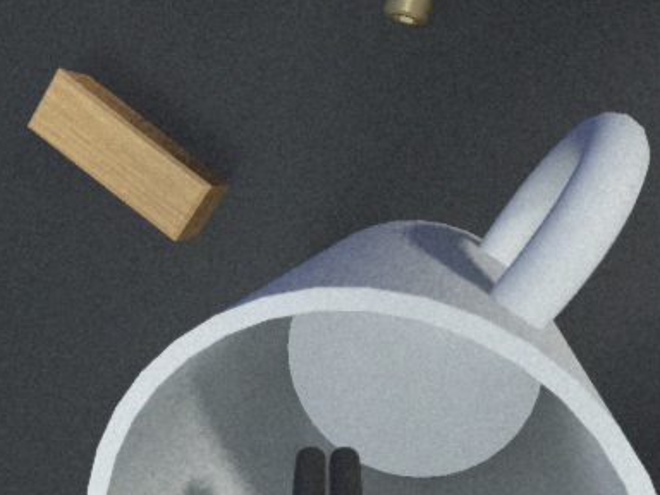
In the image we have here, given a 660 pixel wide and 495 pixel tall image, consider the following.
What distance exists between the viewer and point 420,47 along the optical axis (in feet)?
0.543

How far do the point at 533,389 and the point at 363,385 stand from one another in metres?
0.051

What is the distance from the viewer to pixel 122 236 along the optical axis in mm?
194

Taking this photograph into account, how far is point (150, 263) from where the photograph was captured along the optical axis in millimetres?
193

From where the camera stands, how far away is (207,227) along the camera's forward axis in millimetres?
187

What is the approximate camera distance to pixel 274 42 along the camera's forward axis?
174 millimetres

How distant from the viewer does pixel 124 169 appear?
17.2 centimetres

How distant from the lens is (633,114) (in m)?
0.155

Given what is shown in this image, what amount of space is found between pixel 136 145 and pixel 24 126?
0.174 feet

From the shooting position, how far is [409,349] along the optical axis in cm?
17.3

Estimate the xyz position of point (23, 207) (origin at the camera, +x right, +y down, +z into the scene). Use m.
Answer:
(-0.104, -0.014, 0.200)

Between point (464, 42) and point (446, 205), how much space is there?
46mm

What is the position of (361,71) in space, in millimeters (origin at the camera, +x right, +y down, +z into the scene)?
(9, -51, 170)
